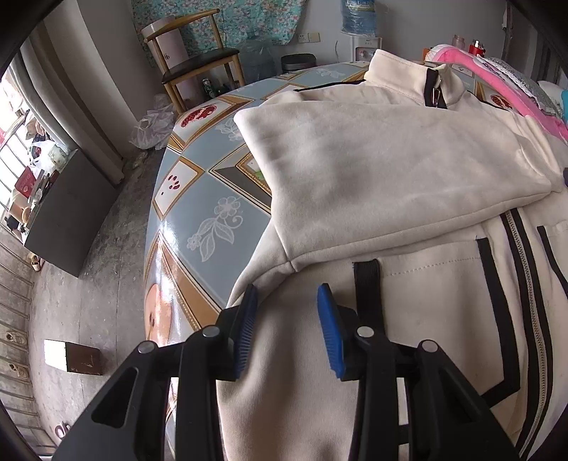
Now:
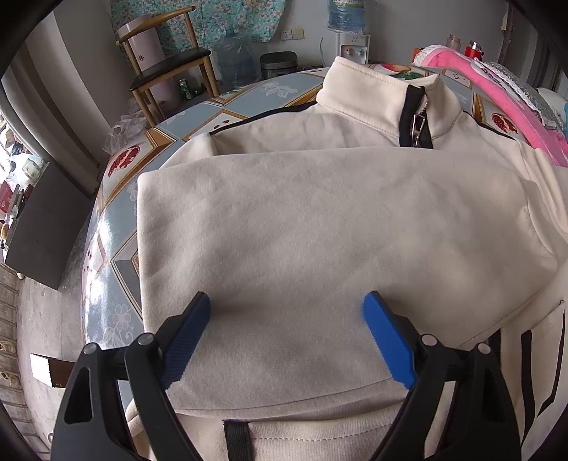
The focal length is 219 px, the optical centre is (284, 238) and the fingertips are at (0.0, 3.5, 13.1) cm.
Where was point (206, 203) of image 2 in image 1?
[310, 124]
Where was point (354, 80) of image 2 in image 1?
[391, 65]
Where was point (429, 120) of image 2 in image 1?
[443, 93]
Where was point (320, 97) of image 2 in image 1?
[368, 76]
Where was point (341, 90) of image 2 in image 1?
[383, 71]
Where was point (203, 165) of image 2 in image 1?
[300, 104]
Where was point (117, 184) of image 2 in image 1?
[199, 128]
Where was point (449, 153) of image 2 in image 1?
[460, 113]
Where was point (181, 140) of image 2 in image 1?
[259, 99]
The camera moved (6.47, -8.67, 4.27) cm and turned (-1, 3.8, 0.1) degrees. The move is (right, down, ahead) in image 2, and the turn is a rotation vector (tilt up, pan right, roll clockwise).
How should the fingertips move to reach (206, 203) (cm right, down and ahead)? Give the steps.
Match in image 1: (310, 124)
Lens distortion: too large to triangulate
Depth ≈ 14.0 cm
Right of the camera ≈ -5.2 cm
Down from the camera ≈ -2.4 cm
From the fingertips = (right, down, depth) - fingertips = (-5.2, -2.4, 14.0) - (0.0, 3.5, 13.1) = (-5.2, -5.9, 0.9) cm
Would closing now pinch that exact spot? no
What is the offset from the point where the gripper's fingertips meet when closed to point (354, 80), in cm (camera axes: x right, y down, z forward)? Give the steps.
Match in image 1: (391, 65)
Lens distortion: too large to triangulate
Depth ≈ 15.9 cm
Right of the camera ≈ 6.7 cm
Down from the camera ≈ -15.0 cm
From the fingertips = (right, down, depth) - fingertips = (6.7, -15.0, 15.9) - (0.0, 3.5, 13.1) = (6.7, -18.5, 2.8) cm
Would closing now pinch that exact spot? no
